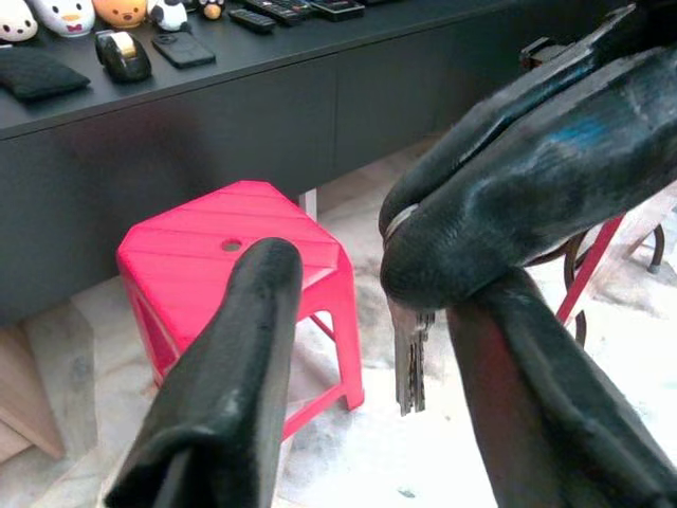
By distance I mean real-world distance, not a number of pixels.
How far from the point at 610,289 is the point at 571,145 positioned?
52.37 inches

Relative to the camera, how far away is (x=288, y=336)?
8.8 centimetres

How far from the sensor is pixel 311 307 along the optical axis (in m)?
0.61

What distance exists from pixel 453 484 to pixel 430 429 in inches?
4.26

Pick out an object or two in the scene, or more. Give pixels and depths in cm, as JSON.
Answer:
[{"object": "keys", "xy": [409, 361], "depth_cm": 11.4}]

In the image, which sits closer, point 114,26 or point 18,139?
point 18,139

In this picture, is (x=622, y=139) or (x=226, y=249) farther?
(x=226, y=249)

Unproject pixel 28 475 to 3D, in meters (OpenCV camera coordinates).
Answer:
(-0.577, 0.415, 0.811)

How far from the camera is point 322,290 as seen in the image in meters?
0.60

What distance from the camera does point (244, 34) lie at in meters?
0.89

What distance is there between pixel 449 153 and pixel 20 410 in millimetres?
906

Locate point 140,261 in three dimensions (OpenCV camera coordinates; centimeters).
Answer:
(-27.8, 1.2, 60.8)

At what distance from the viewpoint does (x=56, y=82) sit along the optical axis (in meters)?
0.67

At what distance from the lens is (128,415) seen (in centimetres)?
89.3

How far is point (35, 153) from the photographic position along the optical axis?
64.6 cm

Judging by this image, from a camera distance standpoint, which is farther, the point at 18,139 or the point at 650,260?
the point at 650,260

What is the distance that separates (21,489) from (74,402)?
16.5cm

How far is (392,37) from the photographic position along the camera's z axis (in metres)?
0.95
